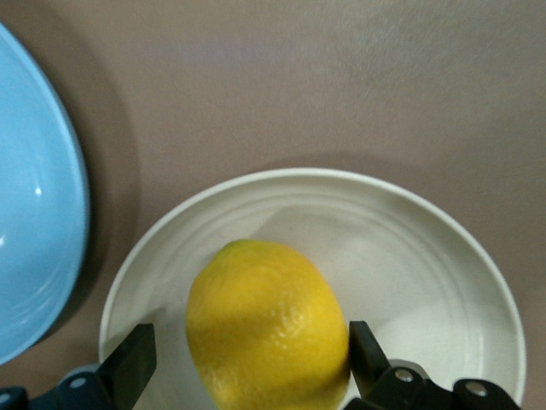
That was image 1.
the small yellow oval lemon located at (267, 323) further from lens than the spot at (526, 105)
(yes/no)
no

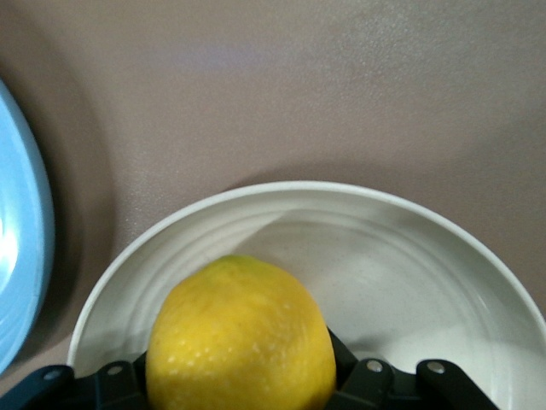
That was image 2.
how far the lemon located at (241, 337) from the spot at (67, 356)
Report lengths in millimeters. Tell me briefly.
About 119mm.

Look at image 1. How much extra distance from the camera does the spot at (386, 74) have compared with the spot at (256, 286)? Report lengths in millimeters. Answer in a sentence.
The spot at (386, 74) is 23mm farther back.

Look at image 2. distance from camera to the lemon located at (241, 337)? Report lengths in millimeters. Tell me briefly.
Roughly 96mm from the viewpoint.

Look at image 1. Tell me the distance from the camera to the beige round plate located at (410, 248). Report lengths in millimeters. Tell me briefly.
150mm from the camera.

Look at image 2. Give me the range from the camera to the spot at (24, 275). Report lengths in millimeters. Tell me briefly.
139mm from the camera.

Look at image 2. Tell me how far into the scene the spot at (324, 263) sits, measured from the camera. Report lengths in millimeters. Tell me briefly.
137mm from the camera.

